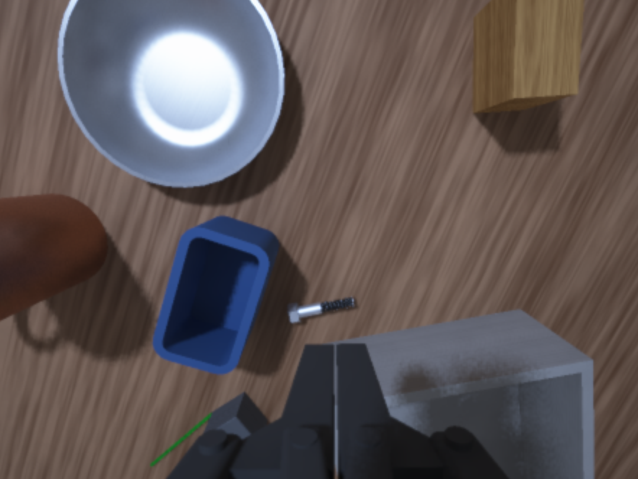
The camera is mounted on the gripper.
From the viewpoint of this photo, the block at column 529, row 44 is 21.6 cm away.
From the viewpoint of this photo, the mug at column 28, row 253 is 22.4 cm away.
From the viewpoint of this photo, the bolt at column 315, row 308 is 30.0 cm away.
